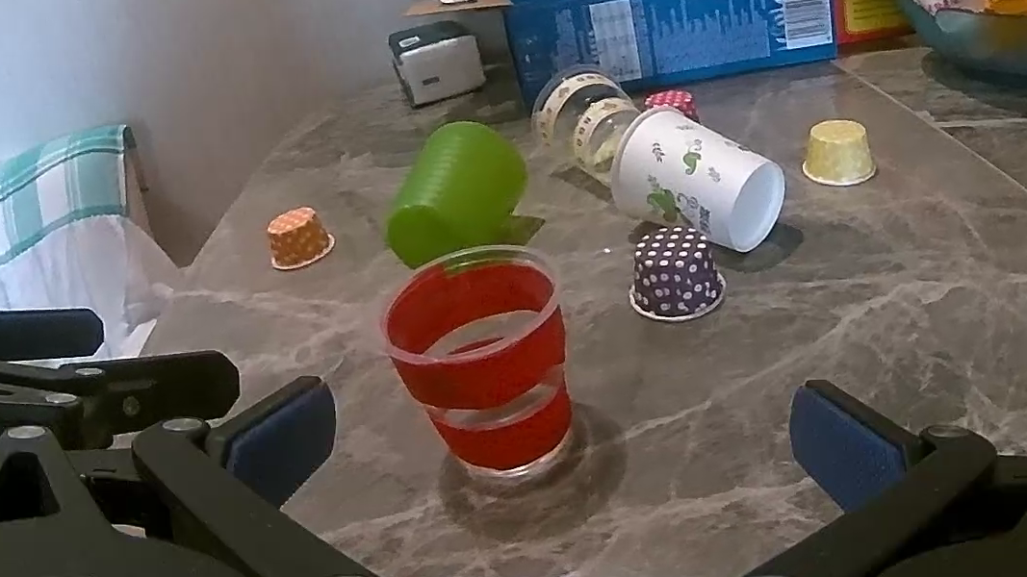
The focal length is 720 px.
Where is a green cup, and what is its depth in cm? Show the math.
Location: (458, 189)
Edges: (406, 175), (511, 228)
Apparent span = sqrt((511 - 406)^2 + (228 - 175)^2) = 118 px
Actual span: about 7.2 cm
Distance = focal length * actual span / apparent span = 720 * 7.2 / 118 = 43.9 cm
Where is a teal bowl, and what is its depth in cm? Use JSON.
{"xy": [1026, 40], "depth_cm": 44.7}
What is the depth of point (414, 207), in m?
0.399
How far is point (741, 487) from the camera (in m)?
0.248
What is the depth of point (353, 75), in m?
0.882
